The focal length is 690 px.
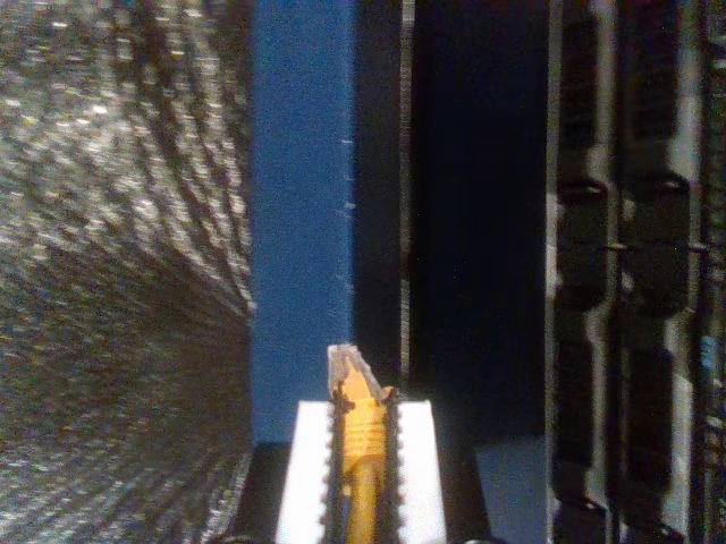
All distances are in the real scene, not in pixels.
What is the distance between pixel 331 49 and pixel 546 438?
19.2cm

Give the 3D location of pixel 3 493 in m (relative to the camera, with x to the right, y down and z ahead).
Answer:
(-0.126, 0.077, 0.239)

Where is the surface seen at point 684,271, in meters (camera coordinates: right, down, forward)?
(0.096, 0.001, 0.214)

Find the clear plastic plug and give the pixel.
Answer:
[347, 368]

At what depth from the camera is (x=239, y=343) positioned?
11.52 inches

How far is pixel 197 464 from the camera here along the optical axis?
0.282m

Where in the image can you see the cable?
[361,476]

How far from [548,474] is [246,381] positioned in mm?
128

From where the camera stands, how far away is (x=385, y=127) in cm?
33.2

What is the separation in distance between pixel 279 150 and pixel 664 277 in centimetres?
16.3

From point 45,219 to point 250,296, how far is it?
0.086m

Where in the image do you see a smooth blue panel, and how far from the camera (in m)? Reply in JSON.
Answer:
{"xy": [300, 203], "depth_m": 0.306}

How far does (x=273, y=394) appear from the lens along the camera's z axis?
303mm

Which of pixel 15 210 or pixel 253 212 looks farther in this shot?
pixel 253 212

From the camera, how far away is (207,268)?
0.281 metres

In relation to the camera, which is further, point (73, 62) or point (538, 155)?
point (538, 155)

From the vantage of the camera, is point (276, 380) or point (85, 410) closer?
point (85, 410)

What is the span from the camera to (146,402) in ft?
0.882

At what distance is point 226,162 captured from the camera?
28.2cm

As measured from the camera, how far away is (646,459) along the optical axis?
0.730 ft
